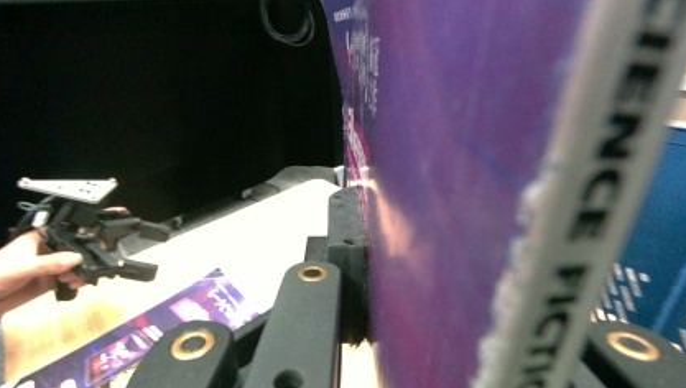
**Question:** Which of these two is further from the camera: the spot at (237, 76), the spot at (51, 76)?
**Answer:** The spot at (237, 76).

**Question:** Checking: how far is the spot at (318, 28) from my camera right now in m?
**Answer:** 1.65 metres.

**Question:** depth check: the spot at (301, 176) vs the spot at (173, 277), which is farther
**Answer:** The spot at (301, 176).

**Question:** In this picture, how far from the camera is the spot at (226, 171) in m?
**Answer:** 1.71 metres.

